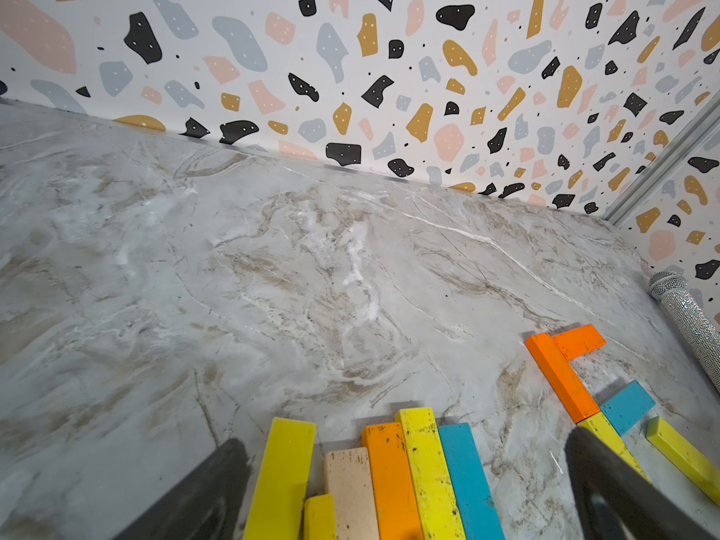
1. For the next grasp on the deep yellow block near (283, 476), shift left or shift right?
left
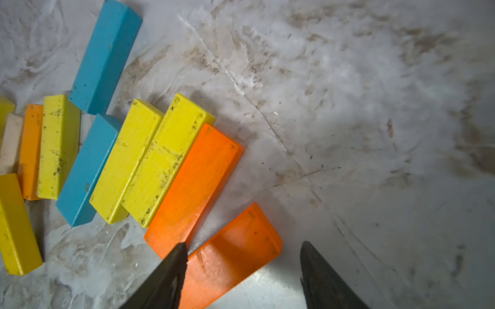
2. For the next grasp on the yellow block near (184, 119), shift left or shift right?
left
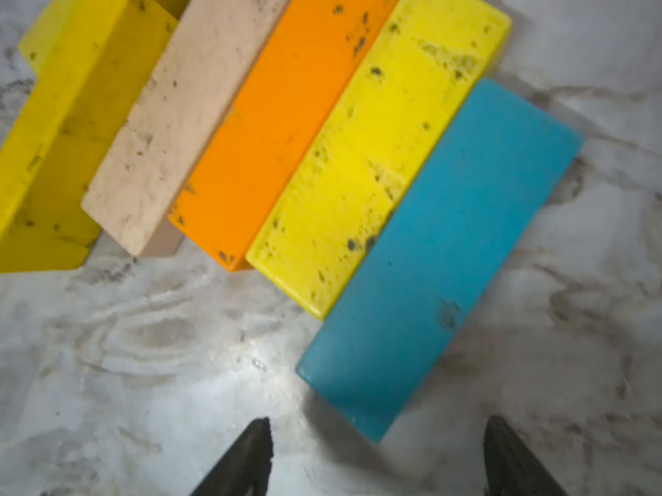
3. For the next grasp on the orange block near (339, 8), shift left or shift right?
left
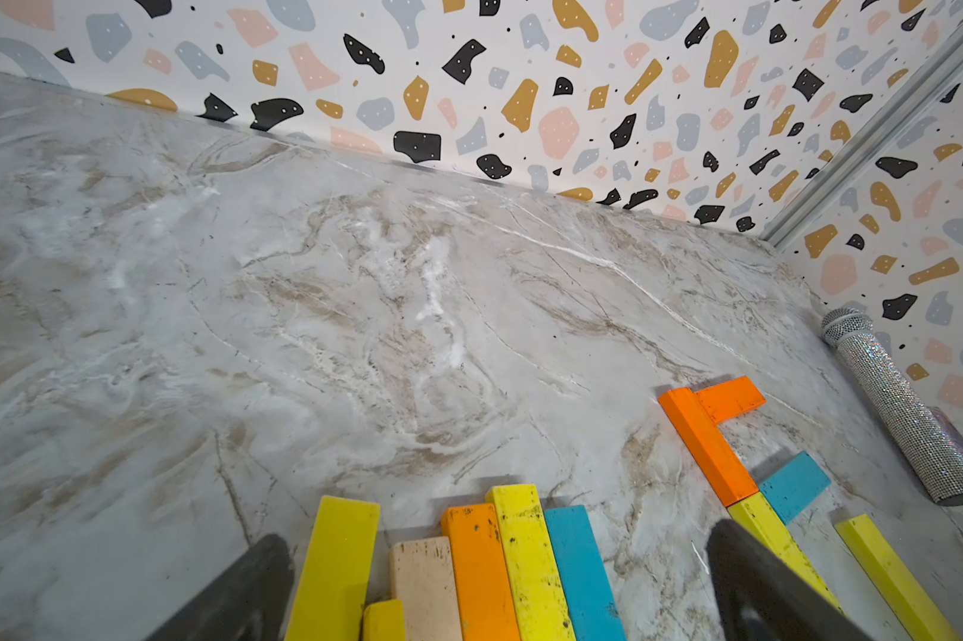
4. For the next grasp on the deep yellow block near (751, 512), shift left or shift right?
right
